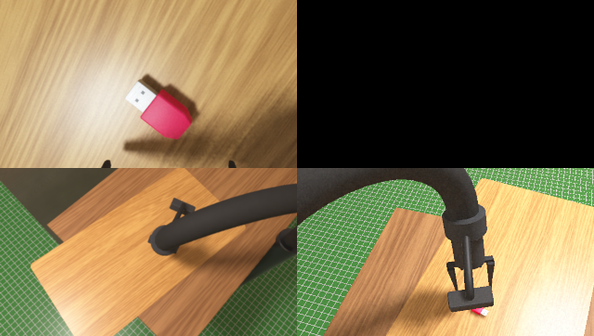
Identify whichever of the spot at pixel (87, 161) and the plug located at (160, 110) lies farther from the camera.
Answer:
The spot at pixel (87, 161)
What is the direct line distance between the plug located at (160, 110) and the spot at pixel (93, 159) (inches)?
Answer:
About 2 in
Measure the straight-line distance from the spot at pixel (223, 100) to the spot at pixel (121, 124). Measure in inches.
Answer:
About 2 in
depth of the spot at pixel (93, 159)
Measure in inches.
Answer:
About 6 in
